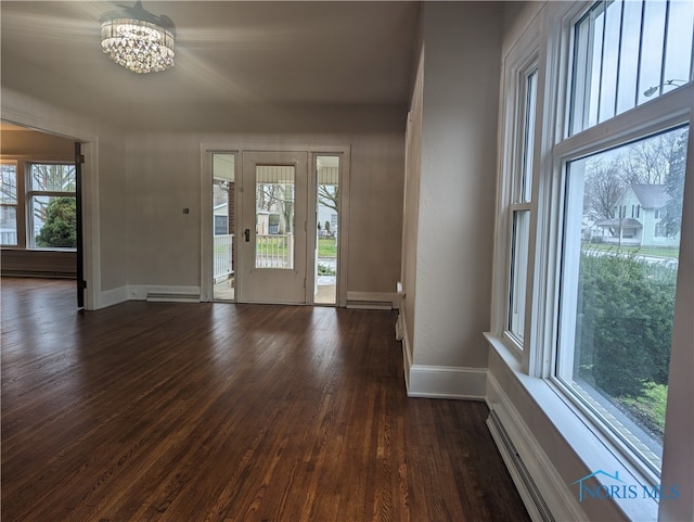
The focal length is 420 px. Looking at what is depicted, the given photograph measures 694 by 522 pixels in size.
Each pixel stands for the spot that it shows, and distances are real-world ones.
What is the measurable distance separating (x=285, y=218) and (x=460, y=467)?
440cm

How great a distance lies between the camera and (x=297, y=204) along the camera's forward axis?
5828mm

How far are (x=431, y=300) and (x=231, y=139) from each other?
420 cm

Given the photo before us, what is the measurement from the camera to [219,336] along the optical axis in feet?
14.0

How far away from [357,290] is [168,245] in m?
2.77

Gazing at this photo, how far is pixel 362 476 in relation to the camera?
1.93m

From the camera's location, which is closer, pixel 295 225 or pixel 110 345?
pixel 110 345

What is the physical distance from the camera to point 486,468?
2.00 meters

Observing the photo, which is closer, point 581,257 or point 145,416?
point 581,257

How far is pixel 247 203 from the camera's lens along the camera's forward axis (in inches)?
231

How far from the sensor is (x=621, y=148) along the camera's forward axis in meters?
1.40

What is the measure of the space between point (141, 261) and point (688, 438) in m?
6.34

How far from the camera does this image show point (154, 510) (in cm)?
167

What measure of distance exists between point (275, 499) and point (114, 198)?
204 inches

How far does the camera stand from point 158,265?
6.05m

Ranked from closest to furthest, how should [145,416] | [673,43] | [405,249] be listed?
[673,43], [145,416], [405,249]

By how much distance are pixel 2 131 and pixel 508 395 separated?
9510 mm

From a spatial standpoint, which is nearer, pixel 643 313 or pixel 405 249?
pixel 643 313

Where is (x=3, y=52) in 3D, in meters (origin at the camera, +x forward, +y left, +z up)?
(3.88, 3.15, 1.91)

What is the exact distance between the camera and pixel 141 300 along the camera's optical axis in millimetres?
6047

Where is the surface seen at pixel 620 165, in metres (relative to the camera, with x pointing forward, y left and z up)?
(1.42, -0.92, 0.32)

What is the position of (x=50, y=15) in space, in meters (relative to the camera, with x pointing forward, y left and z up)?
(3.23, 2.26, 1.87)

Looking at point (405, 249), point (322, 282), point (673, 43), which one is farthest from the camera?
point (322, 282)
